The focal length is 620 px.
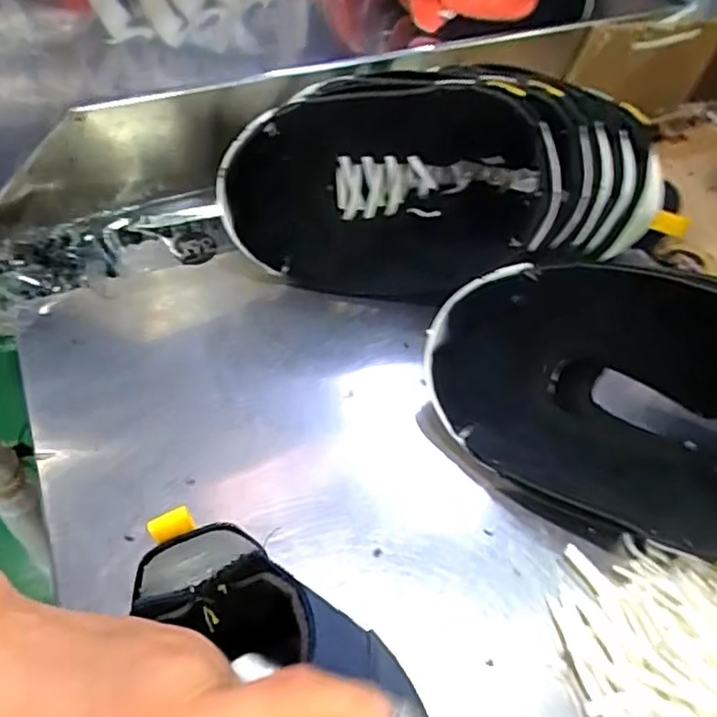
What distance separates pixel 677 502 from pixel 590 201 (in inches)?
8.20

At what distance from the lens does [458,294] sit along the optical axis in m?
0.390

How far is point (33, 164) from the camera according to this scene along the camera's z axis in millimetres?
429

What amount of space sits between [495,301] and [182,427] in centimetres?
21.4

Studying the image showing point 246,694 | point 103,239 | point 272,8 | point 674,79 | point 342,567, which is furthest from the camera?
point 272,8

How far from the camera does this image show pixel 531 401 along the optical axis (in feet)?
1.292

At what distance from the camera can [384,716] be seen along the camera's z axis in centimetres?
19.5

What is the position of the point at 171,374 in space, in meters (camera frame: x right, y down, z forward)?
(-0.128, 0.011, 0.421)

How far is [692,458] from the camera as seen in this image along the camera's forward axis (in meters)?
0.373

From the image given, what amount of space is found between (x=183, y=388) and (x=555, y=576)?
10.15 inches

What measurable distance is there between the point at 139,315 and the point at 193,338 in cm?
4.5

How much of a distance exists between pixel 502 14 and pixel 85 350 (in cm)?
65.9

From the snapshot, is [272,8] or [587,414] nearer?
[587,414]

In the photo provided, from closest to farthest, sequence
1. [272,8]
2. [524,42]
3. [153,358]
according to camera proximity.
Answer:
[153,358], [524,42], [272,8]

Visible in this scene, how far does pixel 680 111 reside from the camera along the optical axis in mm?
683

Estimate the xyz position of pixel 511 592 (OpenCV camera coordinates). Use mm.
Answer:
(82, 124, 328)

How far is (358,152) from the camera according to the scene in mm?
452

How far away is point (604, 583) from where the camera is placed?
1.086 ft

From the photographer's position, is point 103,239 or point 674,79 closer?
point 103,239

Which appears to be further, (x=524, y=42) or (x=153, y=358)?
(x=524, y=42)

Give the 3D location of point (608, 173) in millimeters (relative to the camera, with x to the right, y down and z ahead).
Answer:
(175, -129, 430)

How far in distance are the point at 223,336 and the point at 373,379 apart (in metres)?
0.114

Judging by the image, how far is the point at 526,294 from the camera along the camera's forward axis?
384 millimetres
